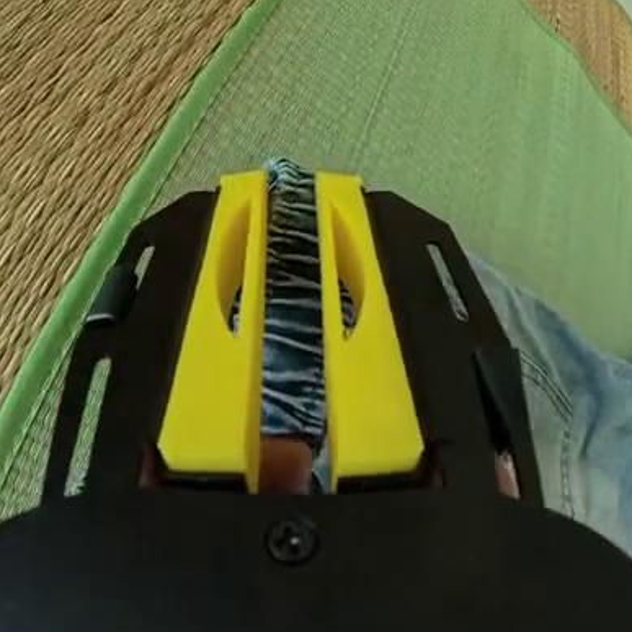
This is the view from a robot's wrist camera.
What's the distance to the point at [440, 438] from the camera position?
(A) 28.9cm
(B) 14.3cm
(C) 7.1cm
(C)
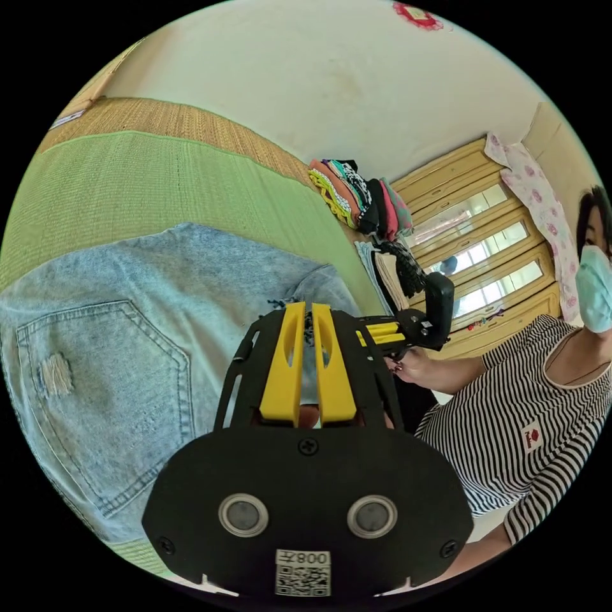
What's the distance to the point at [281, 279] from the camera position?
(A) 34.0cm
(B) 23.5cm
(A)
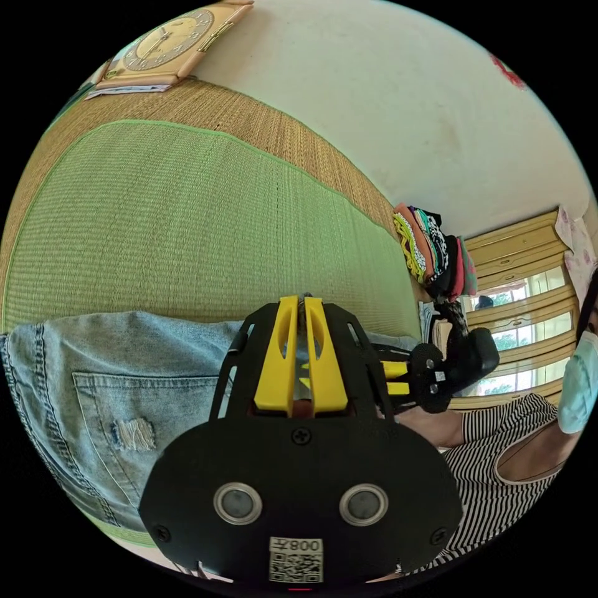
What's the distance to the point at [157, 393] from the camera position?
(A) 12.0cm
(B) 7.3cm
(A)
